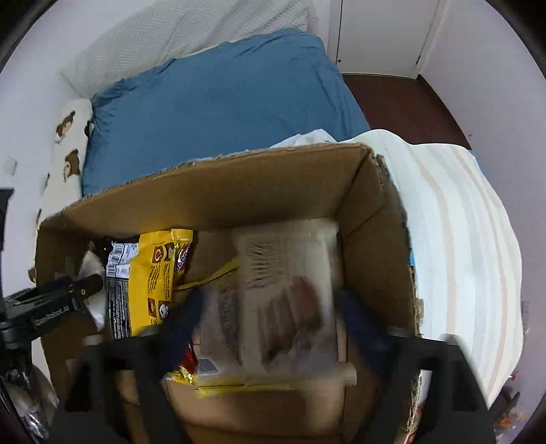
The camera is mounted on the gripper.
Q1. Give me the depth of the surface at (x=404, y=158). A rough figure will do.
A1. 19 cm

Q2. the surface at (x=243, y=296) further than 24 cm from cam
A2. Nope

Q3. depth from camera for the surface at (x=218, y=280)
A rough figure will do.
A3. 19 cm

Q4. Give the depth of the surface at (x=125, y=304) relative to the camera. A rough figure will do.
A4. 18 cm

